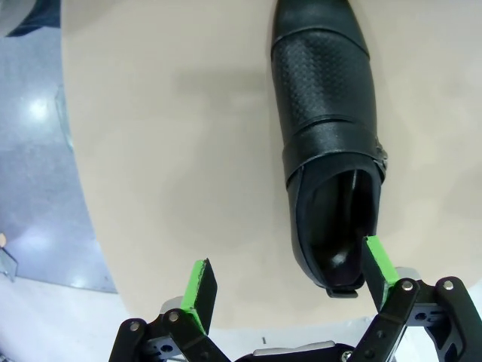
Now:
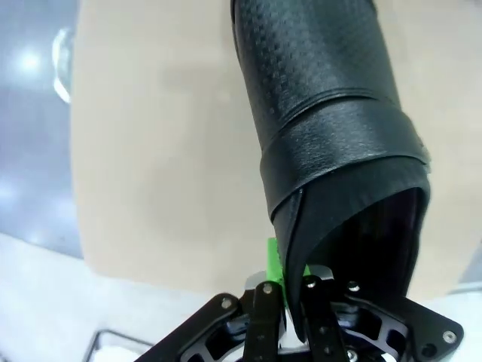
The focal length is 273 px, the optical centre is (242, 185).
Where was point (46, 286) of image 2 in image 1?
[93, 324]
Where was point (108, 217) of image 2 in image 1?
[137, 277]
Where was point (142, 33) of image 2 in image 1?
[125, 113]
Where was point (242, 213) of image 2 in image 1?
[256, 257]
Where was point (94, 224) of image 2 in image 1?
[126, 284]
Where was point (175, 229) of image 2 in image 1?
hidden
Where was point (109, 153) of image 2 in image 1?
[124, 225]
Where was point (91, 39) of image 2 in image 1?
[80, 126]
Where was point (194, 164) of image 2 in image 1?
[203, 223]
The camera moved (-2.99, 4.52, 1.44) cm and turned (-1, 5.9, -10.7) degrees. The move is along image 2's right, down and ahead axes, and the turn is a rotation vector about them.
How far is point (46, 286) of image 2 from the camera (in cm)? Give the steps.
Match in image 1: (93, 324)
Lens distortion: too large to triangulate
Estimated depth ≈ 159.5 cm
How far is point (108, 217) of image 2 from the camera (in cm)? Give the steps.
Match in image 1: (137, 277)
Lens distortion: too large to triangulate
Estimated depth ≈ 29.1 cm
